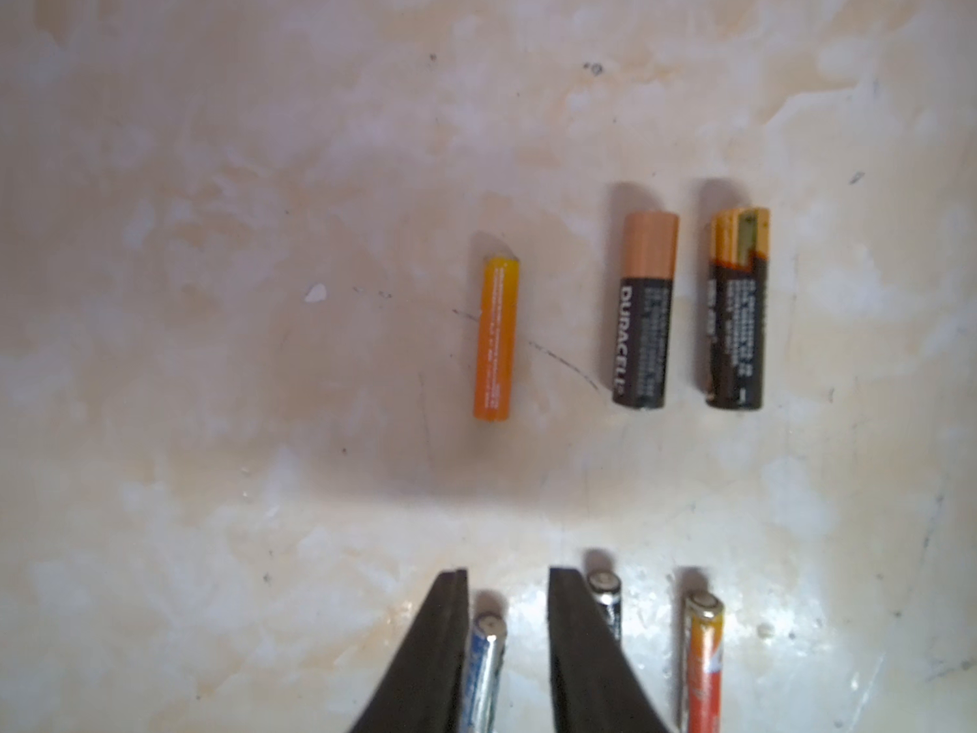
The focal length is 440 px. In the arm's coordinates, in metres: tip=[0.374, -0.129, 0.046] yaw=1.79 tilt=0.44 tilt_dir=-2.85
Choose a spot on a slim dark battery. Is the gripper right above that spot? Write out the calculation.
Slim dark battery: pixel (739, 228)
Spot straight below the gripper: (508, 520)
Error right in the image: about 0.060 m
Error up in the image: about 0.078 m
Image right, in the arm's axes = (cos(yaw), sin(yaw)) = (cos(1.79), sin(1.79)) = (-0.217, 0.976)
Image up, in the arm's axes = (-sin(yaw), cos(yaw)) = (-0.976, -0.217)
Move = error right * image right + error up * image up = 0.060 * (-0.217, 0.976) + 0.078 * (-0.976, -0.217) = (-0.089, 0.042) m
Goal = tip + move = (0.374, -0.129) + (-0.089, 0.042) = (0.285, -0.087) m
Distance to move = sqrt((-0.089)^2 + 0.042^2) = 0.098 m
Lined up (within 0.02 m)? 0.098 >= 0.02, so no
